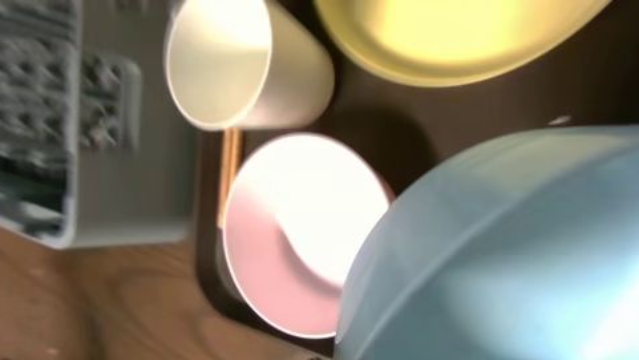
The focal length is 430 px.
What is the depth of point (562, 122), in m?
0.222
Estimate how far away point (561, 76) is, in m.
0.220
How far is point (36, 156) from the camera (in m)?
0.453
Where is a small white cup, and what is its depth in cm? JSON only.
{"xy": [247, 64], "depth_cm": 27.7}
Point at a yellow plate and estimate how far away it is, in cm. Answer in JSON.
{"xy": [425, 41], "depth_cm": 25.1}
